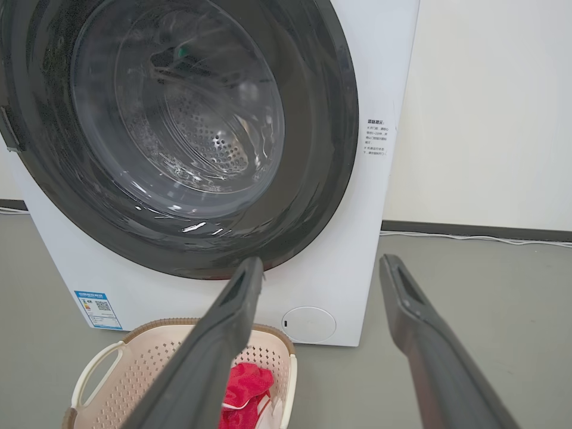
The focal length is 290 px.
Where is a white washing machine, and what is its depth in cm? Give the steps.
Position in the image: (195, 114)
Edge pixels: (6, 145), (389, 173)
Size in the image = √((389 − 6)² + (173 − 145)²) = 384 px
Real size ≈ 56.3 cm
Depth = focal length × real size / size in the image = 290 × 56.3 / 384 = 42.5 cm
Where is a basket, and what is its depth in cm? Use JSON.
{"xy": [148, 346], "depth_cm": 53.4}
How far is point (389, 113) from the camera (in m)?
0.395
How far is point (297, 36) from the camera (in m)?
0.322
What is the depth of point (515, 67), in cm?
79.9
